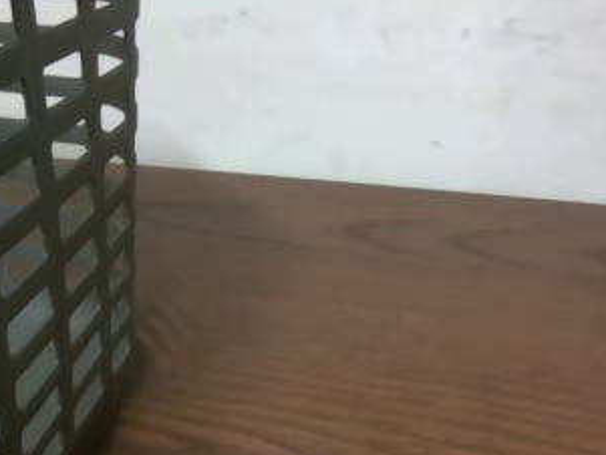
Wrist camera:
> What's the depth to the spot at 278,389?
Around 36.3 centimetres
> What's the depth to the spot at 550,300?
Around 45.2 centimetres
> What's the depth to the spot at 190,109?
Around 62.9 centimetres
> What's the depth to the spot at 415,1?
Around 55.6 centimetres
